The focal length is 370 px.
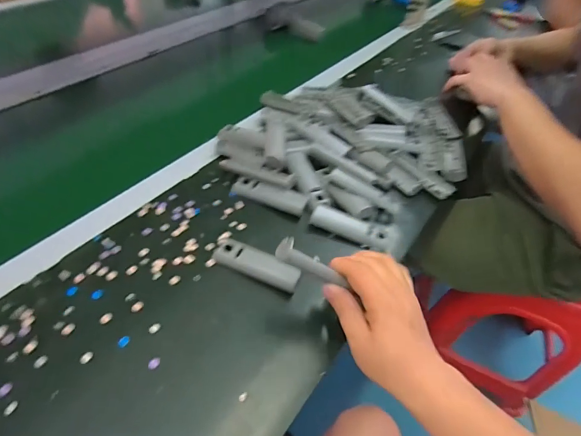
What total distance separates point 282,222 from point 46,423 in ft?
1.043

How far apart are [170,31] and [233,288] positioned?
0.804 metres

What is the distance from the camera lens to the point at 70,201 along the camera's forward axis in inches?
35.18

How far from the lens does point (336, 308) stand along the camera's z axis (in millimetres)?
347

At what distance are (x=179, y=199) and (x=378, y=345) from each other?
320 mm

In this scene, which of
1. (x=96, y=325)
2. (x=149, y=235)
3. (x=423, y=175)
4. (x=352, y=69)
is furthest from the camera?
(x=352, y=69)

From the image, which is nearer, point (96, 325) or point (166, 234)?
point (96, 325)

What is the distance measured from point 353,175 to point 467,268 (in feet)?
1.581

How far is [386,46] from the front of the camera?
94.9cm

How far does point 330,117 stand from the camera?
2.120 feet

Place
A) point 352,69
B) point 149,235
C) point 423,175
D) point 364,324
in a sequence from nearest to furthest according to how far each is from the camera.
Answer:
point 364,324 → point 149,235 → point 423,175 → point 352,69

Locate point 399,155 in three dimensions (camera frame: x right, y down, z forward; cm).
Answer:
(17.8, -10.3, 60.8)

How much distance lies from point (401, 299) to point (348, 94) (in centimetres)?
46.1

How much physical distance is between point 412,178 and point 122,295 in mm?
435

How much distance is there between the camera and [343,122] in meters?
0.634

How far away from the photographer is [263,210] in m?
0.496

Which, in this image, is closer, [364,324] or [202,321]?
[364,324]

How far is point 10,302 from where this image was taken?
36.7 centimetres

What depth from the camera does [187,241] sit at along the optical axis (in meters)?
0.448

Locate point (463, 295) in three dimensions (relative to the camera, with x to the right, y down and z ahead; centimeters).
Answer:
(50.0, 22.5, 107.6)

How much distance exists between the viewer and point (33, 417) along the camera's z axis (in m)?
0.305

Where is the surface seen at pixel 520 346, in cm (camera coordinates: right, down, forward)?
(83.7, 46.8, 136.5)

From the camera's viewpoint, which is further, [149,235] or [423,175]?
[423,175]
